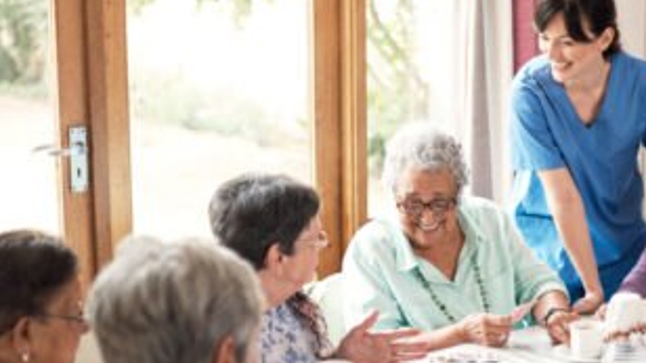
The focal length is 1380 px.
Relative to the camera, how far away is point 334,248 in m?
4.46

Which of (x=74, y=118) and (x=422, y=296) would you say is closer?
(x=422, y=296)

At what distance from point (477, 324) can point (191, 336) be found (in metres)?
1.45

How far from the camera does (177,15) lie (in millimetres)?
3985

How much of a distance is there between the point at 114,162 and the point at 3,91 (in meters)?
0.36

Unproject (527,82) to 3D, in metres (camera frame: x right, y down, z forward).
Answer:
(0.57, -0.28, 3.85)

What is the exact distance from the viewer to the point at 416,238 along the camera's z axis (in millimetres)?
3167

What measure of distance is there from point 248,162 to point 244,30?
1.31 feet

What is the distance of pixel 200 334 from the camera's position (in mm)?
1658

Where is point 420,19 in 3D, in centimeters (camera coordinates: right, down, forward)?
(33, -54, 462)

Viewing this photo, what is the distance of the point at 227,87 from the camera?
163 inches

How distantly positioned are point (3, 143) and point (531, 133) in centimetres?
141

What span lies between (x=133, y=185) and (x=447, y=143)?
3.64 feet

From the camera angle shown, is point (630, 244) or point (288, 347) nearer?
point (288, 347)

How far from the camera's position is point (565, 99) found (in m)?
3.82

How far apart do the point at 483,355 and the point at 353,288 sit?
383 mm

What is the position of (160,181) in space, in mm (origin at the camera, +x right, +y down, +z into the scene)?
(-461, 2, 3995)

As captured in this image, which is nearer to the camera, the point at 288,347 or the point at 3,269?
the point at 3,269

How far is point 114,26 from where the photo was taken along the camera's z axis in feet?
12.4

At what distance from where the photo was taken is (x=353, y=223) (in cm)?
445

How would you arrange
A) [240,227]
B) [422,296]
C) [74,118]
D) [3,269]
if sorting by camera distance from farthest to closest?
[74,118] → [422,296] → [240,227] → [3,269]

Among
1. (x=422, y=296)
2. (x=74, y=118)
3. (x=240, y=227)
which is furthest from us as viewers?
(x=74, y=118)

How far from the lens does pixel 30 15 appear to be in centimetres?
364
